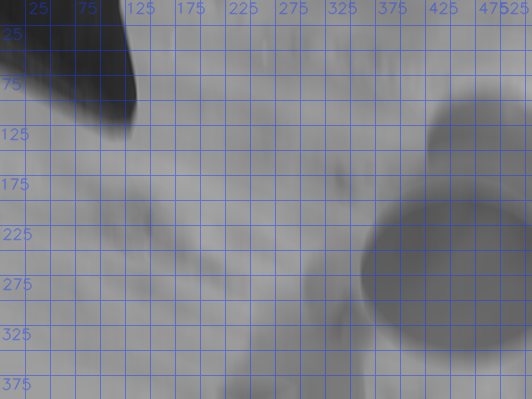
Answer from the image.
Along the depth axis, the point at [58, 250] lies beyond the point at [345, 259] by 9.8 centimeters.
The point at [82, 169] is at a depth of 54.6 centimeters.
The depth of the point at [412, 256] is 34.2 centimeters.
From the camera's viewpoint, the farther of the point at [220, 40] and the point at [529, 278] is the point at [220, 40].
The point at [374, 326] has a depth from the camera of 50.0 centimeters.
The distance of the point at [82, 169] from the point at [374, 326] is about 24.8 centimeters.
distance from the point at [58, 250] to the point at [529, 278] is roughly 39.7 centimeters
